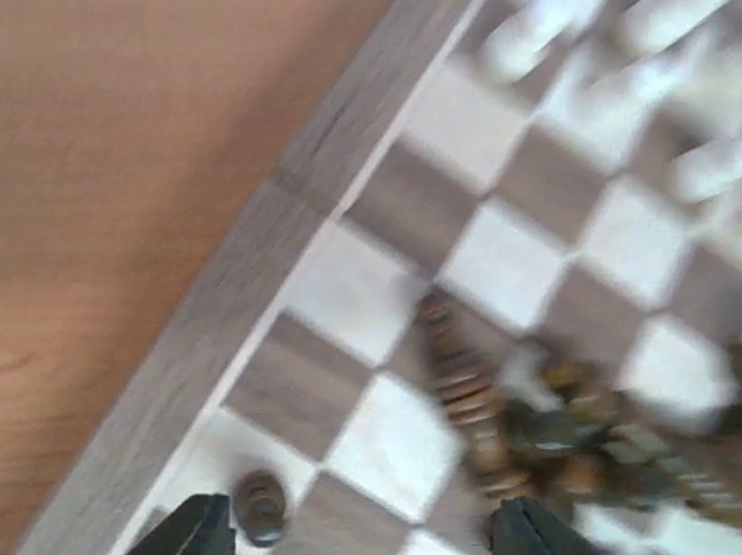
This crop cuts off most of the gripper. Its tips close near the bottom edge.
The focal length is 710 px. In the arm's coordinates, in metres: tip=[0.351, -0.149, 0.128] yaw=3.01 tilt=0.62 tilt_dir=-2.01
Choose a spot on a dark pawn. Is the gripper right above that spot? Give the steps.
Dark pawn: pixel (259, 496)
Going straight down, the gripper lands at: (293, 470)
Offset right in the image ≈ -0.010 m
Offset up in the image ≈ -0.004 m
Image right, in the arm's axes = (cos(yaw), sin(yaw)) = (cos(3.01), sin(3.01)) = (-0.991, 0.131)
Image up, in the arm's axes = (-sin(yaw), cos(yaw)) = (-0.131, -0.991)
Move = offset right × image right + offset up × image up = -0.010 × (-0.991, 0.131) + (-0.004) × (-0.131, -0.991) = (0.010, 0.003) m
Goal = tip + move = (0.351, -0.149) + (0.010, 0.003) = (0.361, -0.146) m
Distance to move = √(0.010² + 0.003²) = 0.010 m
Lined up (within 0.02 m)? 0.010 < 0.02, so yes
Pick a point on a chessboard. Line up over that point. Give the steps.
Chessboard: pixel (455, 178)
Going straight down, the gripper lands at: (293, 470)
Offset right in the image ≈ 0.045 m
Offset up in the image ≈ 0.080 m
Image right, in the arm's axes = (cos(yaw), sin(yaw)) = (cos(3.01), sin(3.01)) = (-0.991, 0.131)
Image up, in the arm's axes = (-sin(yaw), cos(yaw)) = (-0.131, -0.991)
Move = offset right × image right + offset up × image up = 0.045 × (-0.991, 0.131) + 0.080 × (-0.131, -0.991) = (-0.055, -0.073) m
Goal = tip + move = (0.351, -0.149) + (-0.055, -0.073) = (0.296, -0.222) m
Distance to move = √((-0.055)² + (-0.073)²) = 0.091 m
Lined up before moving (within 0.02 m)? 0.091 ≥ 0.02, so no
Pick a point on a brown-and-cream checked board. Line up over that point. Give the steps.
Brown-and-cream checked board: pixel (559, 236)
Going straight down, the gripper lands at: (293, 470)
Offset right in the image ≈ 0.076 m
Offset up in the image ≈ 0.065 m
Image right, in the arm's axes = (cos(yaw), sin(yaw)) = (cos(3.01), sin(3.01)) = (-0.991, 0.131)
Image up, in the arm's axes = (-sin(yaw), cos(yaw)) = (-0.131, -0.991)
Move = offset right × image right + offset up × image up = 0.076 × (-0.991, 0.131) + 0.065 × (-0.131, -0.991) = (-0.084, -0.054) m
Goal = tip + move = (0.351, -0.149) + (-0.084, -0.054) = (0.267, -0.203) m
Distance to move = √((-0.084)² + (-0.054)²) = 0.100 m
Lined up before moving (within 0.02 m)? 0.100 ≥ 0.02, so no
